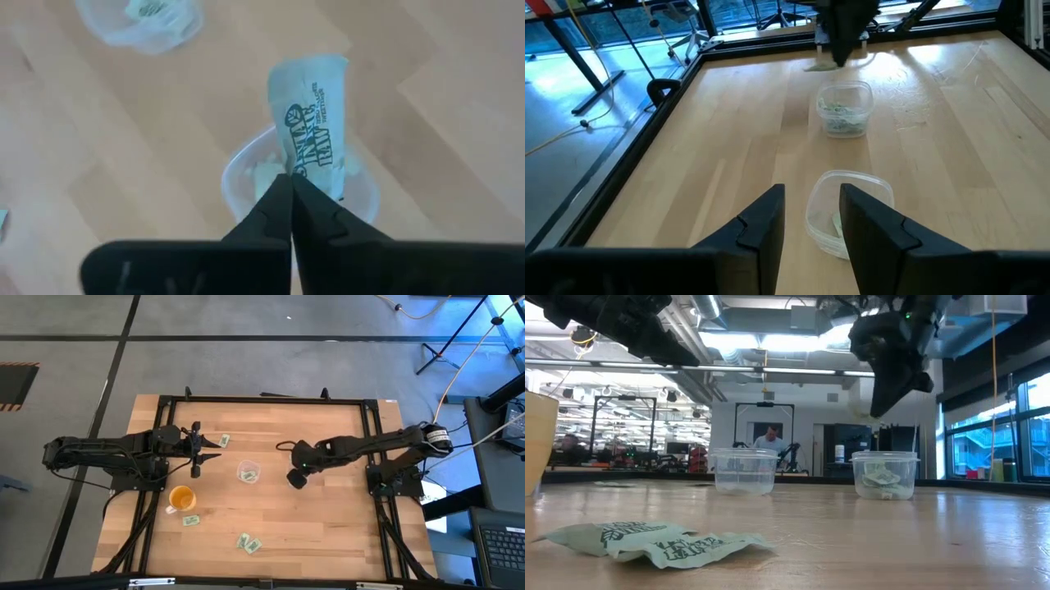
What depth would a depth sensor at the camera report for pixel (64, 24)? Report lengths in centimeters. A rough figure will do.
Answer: 25cm
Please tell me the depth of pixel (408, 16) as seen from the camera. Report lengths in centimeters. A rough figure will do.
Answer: 21cm
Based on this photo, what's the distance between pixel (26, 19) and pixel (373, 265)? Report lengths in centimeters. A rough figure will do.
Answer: 36cm
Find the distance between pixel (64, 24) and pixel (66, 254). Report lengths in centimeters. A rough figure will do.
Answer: 22cm
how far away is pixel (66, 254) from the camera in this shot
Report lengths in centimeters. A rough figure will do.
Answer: 24cm
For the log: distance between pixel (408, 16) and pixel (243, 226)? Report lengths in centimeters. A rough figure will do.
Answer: 22cm
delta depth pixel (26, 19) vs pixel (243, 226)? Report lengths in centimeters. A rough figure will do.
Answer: 19cm
